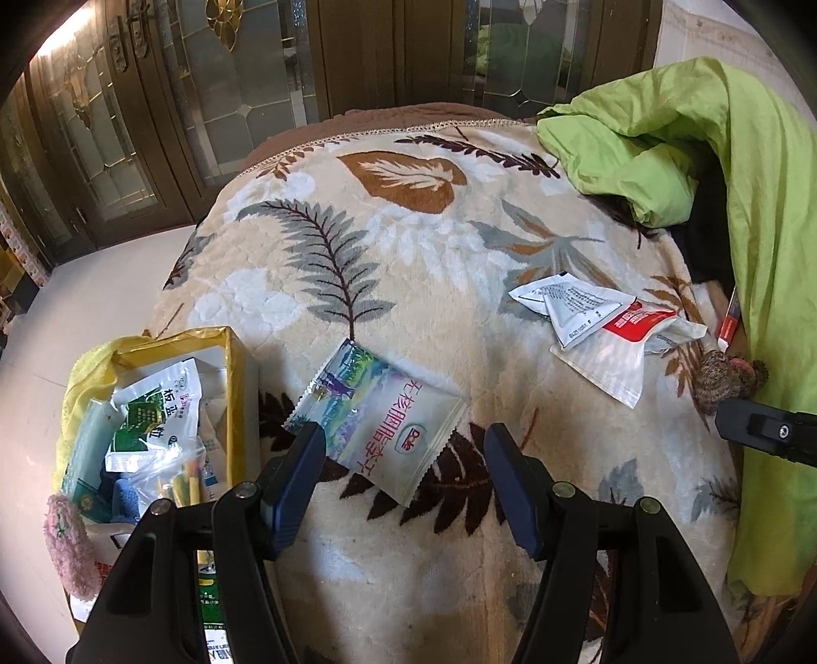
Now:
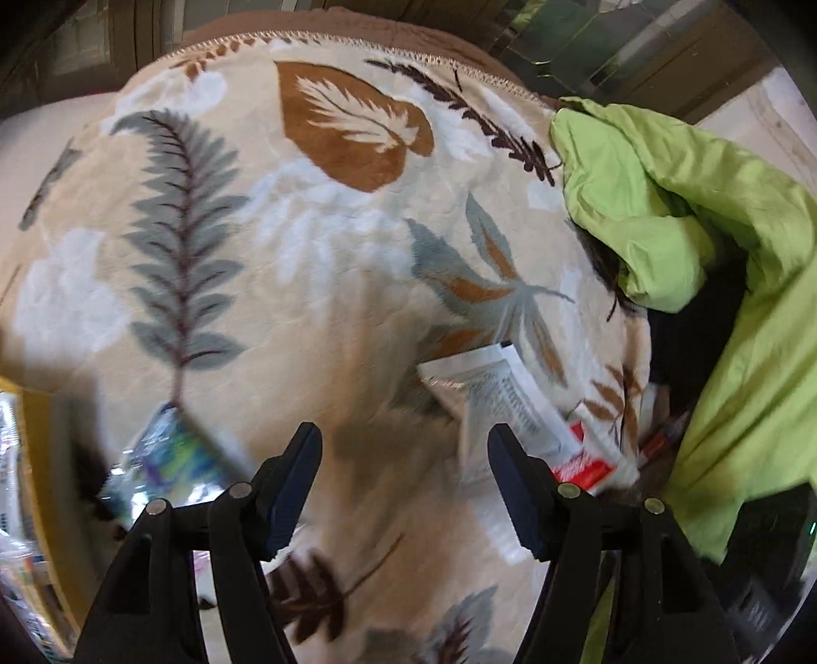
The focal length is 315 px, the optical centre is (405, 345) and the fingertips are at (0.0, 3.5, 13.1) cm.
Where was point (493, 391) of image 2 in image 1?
[563, 295]
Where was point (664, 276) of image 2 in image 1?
[656, 192]
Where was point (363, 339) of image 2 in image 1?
[468, 280]
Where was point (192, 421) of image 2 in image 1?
[366, 350]
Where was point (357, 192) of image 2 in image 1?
[432, 215]
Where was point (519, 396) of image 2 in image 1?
[583, 294]
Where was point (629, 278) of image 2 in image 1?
[634, 207]
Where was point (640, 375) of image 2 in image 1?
[681, 273]
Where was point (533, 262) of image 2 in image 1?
[562, 224]
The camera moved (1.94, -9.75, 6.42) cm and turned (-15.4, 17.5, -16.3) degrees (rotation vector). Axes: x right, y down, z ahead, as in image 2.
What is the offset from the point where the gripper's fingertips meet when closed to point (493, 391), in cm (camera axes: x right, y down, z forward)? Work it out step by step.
In image 1: (563, 295)
Lens distortion: significant, but it mostly cancels in the depth
Without the rotation = (563, 295) rotated by (15.4, -17.5, 16.3) degrees = (481, 246)
Shift in y = 246 - 391 = -145 px
Pixels from centre = 246 - 345 = -99 px
Depth = (focal length × move down - pixels from centre × move ahead) / shift = (315 × (-9.75) - (-99) × 6.42) / (-145) = (-3071.25 - (-635.58)) / (-145) = -2435.67 / (-145) = 16.8 cm
Right of the camera = (x - centre x) × depth / focal length = (493 - 405) × 16.8 / 315 = 4.7 cm
Down from the camera = (y - centre y) × depth / focal length = (391 - 345) × 16.8 / 315 = 2.5 cm
Offset = (right, down, depth) - fingertips = (4.7, 2.5, 16.8) - (0.0, 3.5, 13.1) = (4.7, -1.0, 3.7) cm
Is that point where the fingertips would close? no
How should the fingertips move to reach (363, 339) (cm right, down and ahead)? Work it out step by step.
In image 1: (468, 280)
Lens distortion: small
Without the rotation = (468, 280) rotated by (15.4, -17.5, 16.3) degrees = (402, 196)
Shift in y = 196 - 339 = -143 px
Pixels from centre = 196 - 345 = -149 px
Depth = (focal length × move down - pixels from centre × move ahead) / shift = (315 × (-9.75) - (-149) × 6.42) / (-143) = (-3071.25 - (-956.58)) / (-143) = -2114.67 / (-143) = 14.8 cm
Right of the camera = (x - centre x) × depth / focal length = (363 - 405) × 14.8 / 315 = -2.0 cm
Down from the camera = (y - centre y) × depth / focal length = (339 - 345) × 14.8 / 315 = -0.3 cm
Offset = (right, down, depth) - fingertips = (-2.0, -0.3, 14.8) - (0.0, 3.5, 13.1) = (-2.0, -3.8, 1.7) cm
Is that point where the fingertips would close? no
